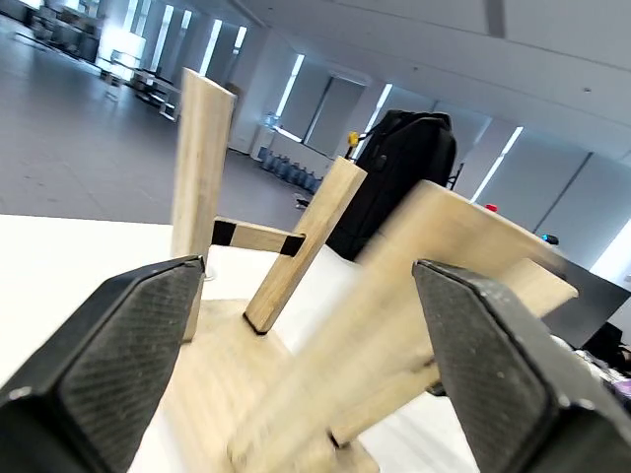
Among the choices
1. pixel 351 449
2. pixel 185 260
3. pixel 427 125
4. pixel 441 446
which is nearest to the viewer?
pixel 185 260

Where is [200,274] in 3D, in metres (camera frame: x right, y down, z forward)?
(-0.039, 0.008, 0.102)

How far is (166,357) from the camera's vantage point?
78 mm

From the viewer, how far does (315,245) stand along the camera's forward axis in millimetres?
328

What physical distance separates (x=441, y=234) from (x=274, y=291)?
272 mm

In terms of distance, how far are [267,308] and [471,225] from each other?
0.293 metres

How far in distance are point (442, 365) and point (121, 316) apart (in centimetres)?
7.7

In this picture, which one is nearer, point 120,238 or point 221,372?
point 221,372

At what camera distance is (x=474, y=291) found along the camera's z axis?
6.7cm

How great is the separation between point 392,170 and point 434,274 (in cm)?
74.2

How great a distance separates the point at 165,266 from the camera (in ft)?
0.267

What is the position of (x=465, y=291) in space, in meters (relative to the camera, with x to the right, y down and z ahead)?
(0.034, 0.009, 0.068)

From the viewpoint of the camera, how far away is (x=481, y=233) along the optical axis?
96 mm

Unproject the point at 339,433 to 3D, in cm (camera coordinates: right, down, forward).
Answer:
(2.1, 15.9, 26.2)

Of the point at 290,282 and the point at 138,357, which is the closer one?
the point at 138,357

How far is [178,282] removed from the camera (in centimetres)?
8.4

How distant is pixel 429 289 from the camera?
8.7 centimetres

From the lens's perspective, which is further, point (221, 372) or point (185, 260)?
point (221, 372)

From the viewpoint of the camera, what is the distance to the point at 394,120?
2.616 feet

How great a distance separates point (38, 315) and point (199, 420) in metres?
0.167

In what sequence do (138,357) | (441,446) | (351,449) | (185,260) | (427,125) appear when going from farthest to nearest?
(427,125) > (441,446) > (351,449) > (185,260) > (138,357)

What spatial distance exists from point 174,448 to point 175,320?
188mm

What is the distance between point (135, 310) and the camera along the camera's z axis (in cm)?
6.5
